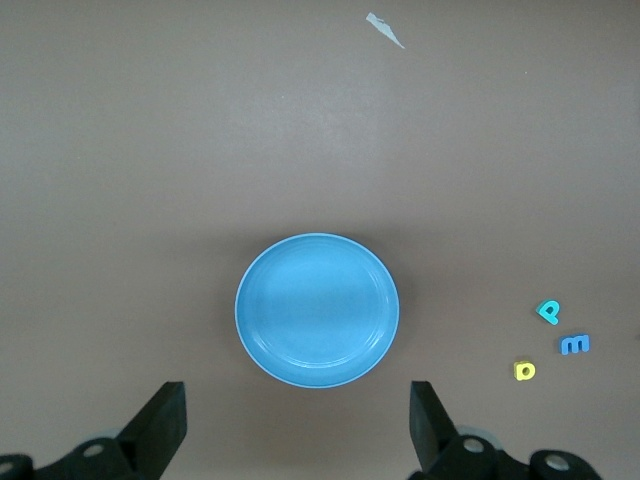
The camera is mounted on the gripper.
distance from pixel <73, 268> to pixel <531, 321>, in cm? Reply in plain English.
distance from pixel <73, 268> to pixel <531, 321> is roughly 58.2cm

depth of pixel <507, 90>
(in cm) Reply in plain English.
The camera is separated from pixel <507, 90> by 44.6cm.

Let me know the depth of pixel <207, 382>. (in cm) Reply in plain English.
From the lens, pixel <207, 382> is about 50.4cm away.

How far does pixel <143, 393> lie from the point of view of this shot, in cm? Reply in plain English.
Pixel <143, 393> lies at roughly 50.4cm from the camera.

